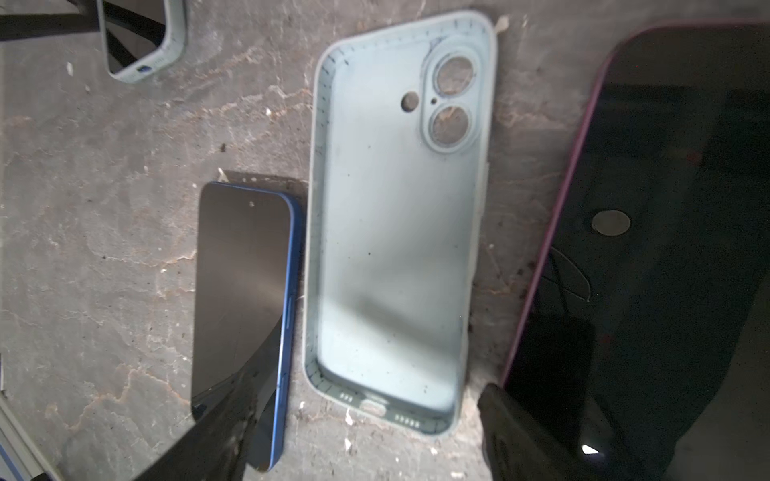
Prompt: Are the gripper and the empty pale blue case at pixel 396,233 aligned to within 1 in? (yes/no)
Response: no

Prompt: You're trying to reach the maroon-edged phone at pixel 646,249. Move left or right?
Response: right

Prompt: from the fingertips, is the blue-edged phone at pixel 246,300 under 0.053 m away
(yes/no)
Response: no

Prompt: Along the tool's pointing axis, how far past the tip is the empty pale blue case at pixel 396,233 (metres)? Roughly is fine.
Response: about 0.05 m

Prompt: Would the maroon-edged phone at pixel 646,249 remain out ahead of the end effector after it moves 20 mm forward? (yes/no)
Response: no

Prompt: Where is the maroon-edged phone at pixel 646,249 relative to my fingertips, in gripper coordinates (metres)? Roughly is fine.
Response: right: 0.08 m, up: 0.05 m, forward: 0.01 m

